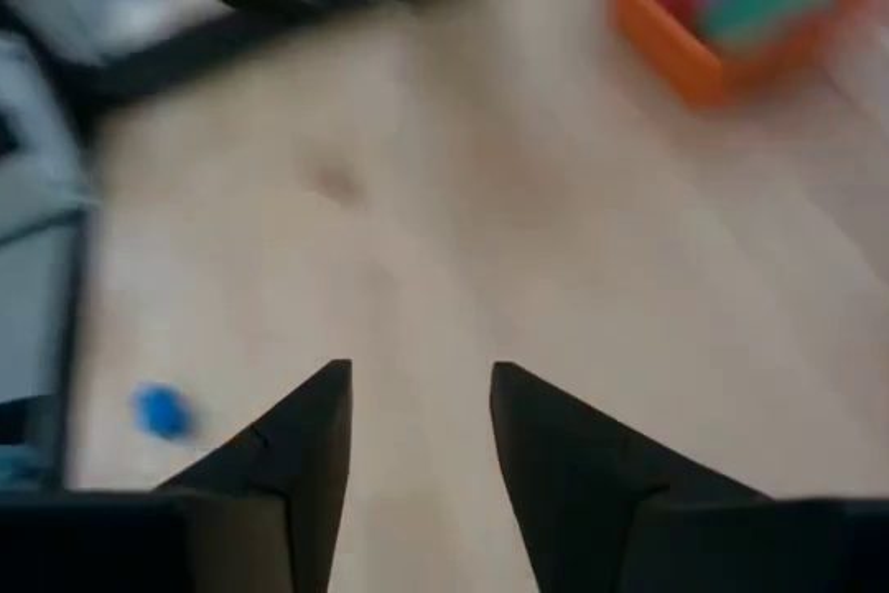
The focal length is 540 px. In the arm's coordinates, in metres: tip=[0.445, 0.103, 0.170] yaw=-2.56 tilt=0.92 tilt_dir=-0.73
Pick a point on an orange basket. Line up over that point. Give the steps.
Orange basket: pixel (712, 76)
Spot straight below the gripper: (517, 509)
Offset right in the image ≈ 0.138 m
Offset up in the image ≈ 0.218 m
Image right, in the arm's axes = (cos(yaw), sin(yaw)) = (cos(-2.56), sin(-2.56)) = (-0.836, -0.549)
Image up, in the arm's axes = (-sin(yaw), cos(yaw)) = (0.549, -0.836)
Move = offset right × image right + offset up × image up = 0.138 × (-0.836, -0.549) + 0.218 × (0.549, -0.836) = (0.004, -0.258) m
Target = tip + move = (0.445, 0.103) + (0.004, -0.258) = (0.449, -0.155) m
Distance to move = √(0.004² + (-0.258)²) = 0.258 m
Lined up before moving (within 0.02 m)? 0.258 ≥ 0.02, so no
